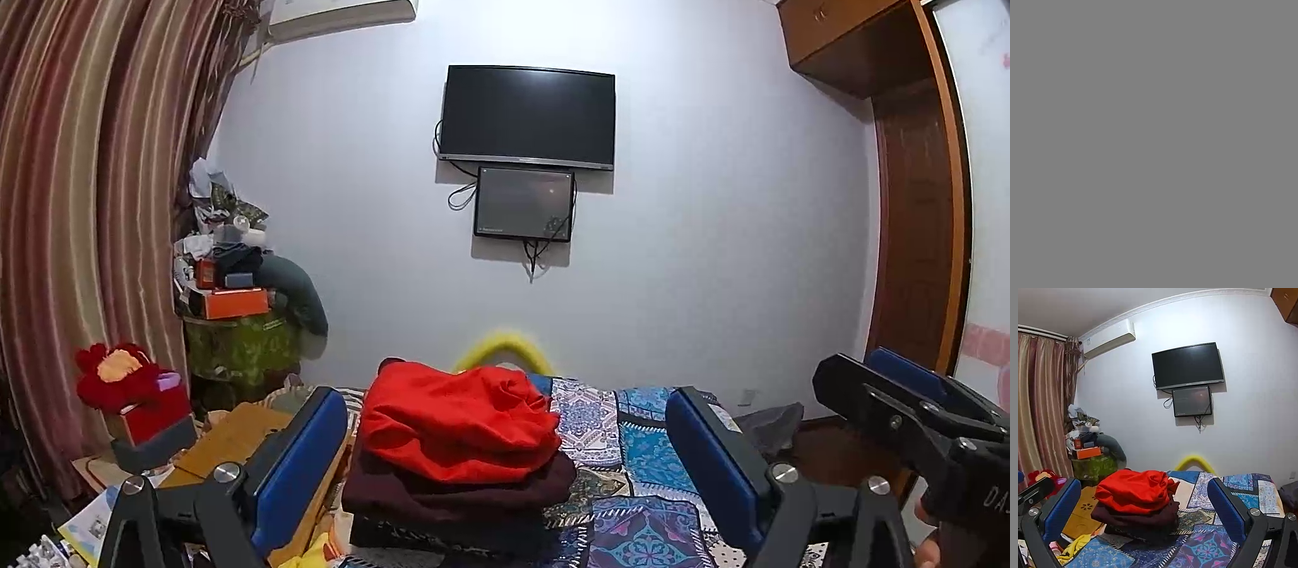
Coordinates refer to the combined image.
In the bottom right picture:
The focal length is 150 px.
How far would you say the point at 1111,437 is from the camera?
5.666 ft

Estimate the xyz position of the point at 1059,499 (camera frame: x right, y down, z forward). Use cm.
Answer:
(-6.6, 4.8, 7.9)

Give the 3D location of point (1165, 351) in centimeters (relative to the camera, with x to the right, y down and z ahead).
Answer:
(9.9, -84.1, 151.8)

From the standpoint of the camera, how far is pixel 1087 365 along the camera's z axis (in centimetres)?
199.1

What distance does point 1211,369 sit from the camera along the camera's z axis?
137.9 cm

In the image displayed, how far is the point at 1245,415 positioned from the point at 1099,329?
225.3 cm

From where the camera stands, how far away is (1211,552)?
34.2 centimetres

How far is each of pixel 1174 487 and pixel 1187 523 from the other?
188 millimetres

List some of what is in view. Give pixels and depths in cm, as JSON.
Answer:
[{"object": "red garment", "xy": [1135, 491], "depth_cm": 42.5}]

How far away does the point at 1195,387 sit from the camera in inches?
57.27

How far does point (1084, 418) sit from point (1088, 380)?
58.5cm

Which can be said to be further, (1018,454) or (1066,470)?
(1066,470)

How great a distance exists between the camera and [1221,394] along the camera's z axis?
1436mm

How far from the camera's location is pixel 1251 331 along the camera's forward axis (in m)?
1.211

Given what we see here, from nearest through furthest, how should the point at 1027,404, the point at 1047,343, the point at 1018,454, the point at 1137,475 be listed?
the point at 1137,475, the point at 1018,454, the point at 1027,404, the point at 1047,343

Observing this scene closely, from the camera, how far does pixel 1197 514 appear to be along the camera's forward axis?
0.585 m

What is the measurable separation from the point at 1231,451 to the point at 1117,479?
1.315 metres

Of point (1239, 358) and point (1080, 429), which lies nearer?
point (1239, 358)
